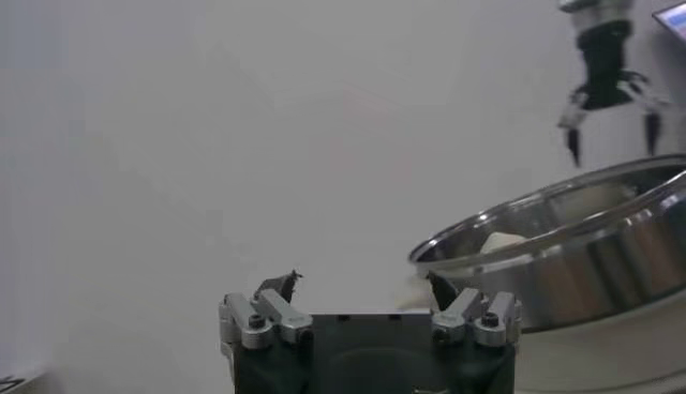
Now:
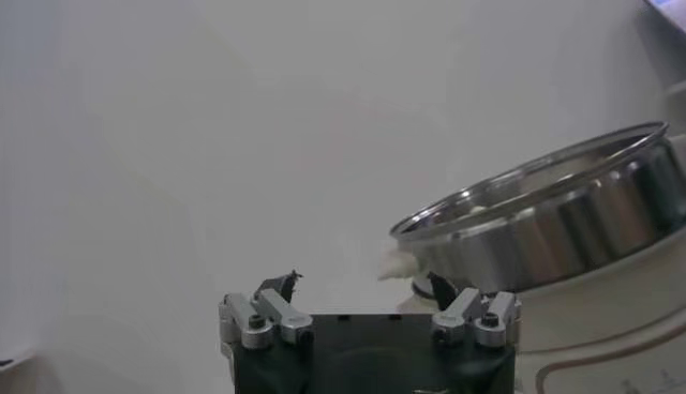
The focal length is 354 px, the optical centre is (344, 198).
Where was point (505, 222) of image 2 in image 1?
[531, 258]
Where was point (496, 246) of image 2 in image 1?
[520, 283]
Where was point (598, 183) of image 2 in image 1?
[629, 222]
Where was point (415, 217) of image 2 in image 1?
[432, 241]
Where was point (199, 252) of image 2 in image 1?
[211, 268]
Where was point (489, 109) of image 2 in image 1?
[503, 128]
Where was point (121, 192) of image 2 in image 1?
[135, 207]
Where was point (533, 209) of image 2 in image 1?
[560, 246]
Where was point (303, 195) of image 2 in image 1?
[315, 212]
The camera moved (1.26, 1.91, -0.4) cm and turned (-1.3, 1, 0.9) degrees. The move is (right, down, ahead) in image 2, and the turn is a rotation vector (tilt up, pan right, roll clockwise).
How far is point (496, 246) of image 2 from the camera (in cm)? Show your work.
Same point in image 1: (520, 283)
Lens distortion: small
Corrected for the turn = (520, 283) rotated by (1.3, -1, -0.9) degrees = (513, 271)
Shift in y = 271 − 246 = 25 px
Pixels from centre = 271 − 198 = 73 px
Depth = (focal length × move down − pixels from centre × move ahead) ÷ shift = (354 × 1.91 − 73 × (-0.4)) ÷ 25 = (676.14 − (-29.2)) ÷ 25 = 705.34 ÷ 25 = 28.2 cm
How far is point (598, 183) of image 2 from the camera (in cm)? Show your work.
Same point in image 1: (629, 222)
Lens distortion: small
Corrected for the turn = (629, 222) rotated by (1.3, -1, -0.9) degrees = (619, 209)
Shift in y = 209 − 183 = 26 px
Pixels from centre = 209 − 198 = 11 px
Depth = (focal length × move down − pixels from centre × move ahead) ÷ shift = (354 × 1.91 − 11 × (-0.4)) ÷ 26 = (676.14 − (-4.4)) ÷ 26 = 680.54 ÷ 26 = 26.2 cm
